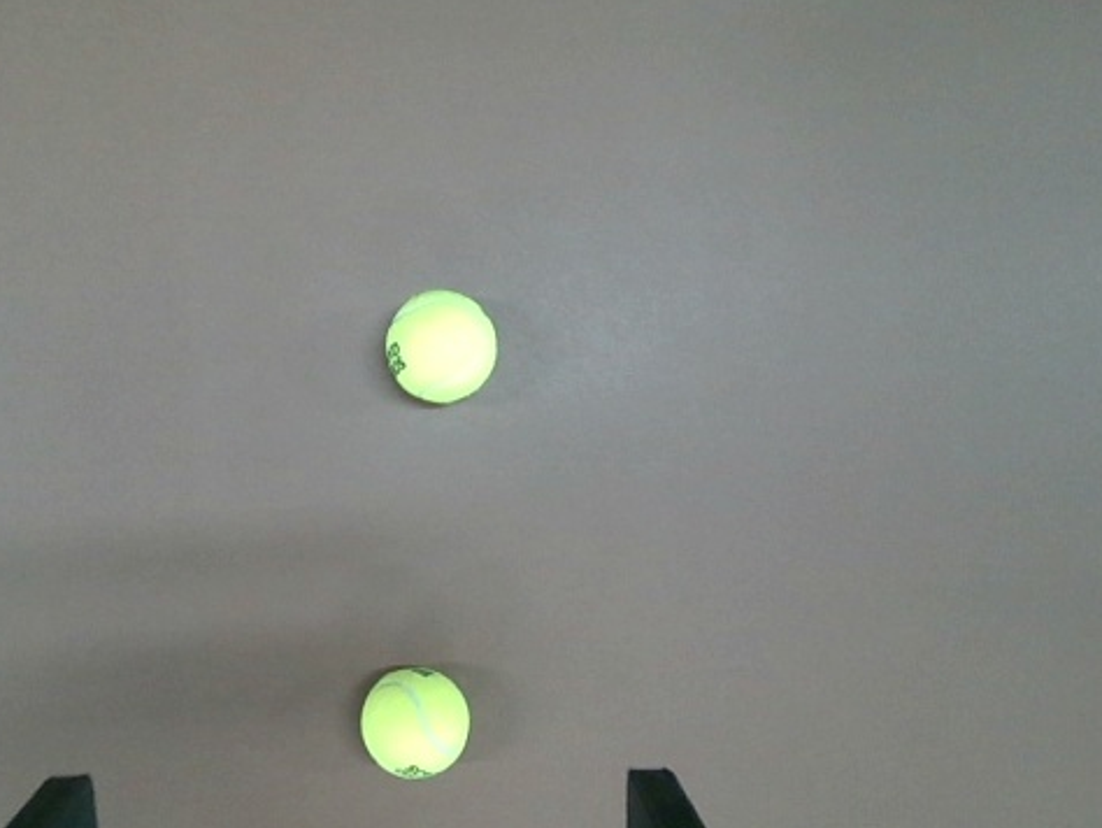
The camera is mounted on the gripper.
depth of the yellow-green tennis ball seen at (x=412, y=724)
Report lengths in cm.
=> 53.7 cm, roughly.
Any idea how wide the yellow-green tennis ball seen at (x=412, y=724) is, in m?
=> My estimate is 0.065 m.
